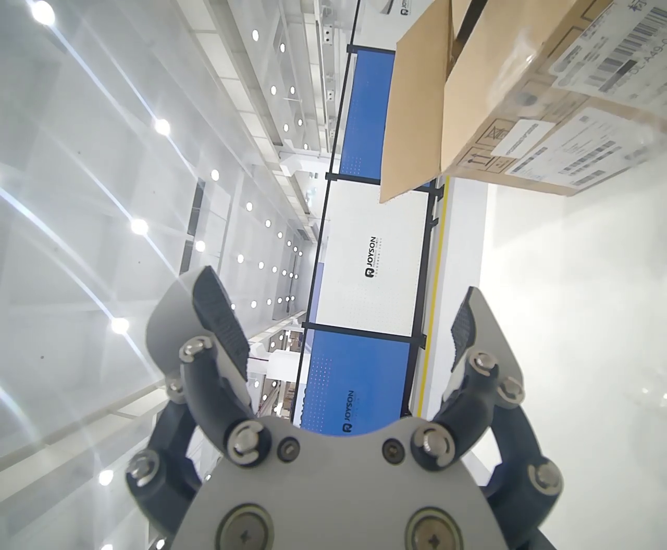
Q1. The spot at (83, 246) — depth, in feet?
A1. 17.3 feet

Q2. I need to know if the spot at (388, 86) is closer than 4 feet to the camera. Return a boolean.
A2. false

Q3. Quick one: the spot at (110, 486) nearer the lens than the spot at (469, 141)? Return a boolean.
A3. false

